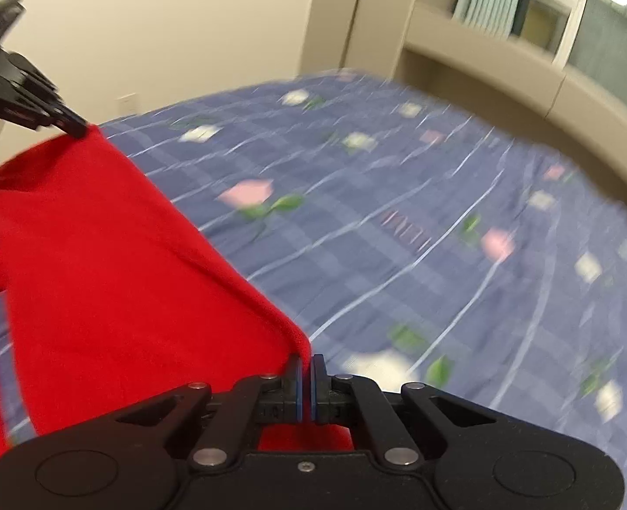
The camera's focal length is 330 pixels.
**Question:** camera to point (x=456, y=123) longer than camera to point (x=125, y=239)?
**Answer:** Yes

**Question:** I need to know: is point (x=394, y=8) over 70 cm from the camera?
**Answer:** Yes

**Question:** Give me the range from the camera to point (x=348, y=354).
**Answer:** About 21.5 cm

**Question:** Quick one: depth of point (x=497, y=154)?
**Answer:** About 59.8 cm

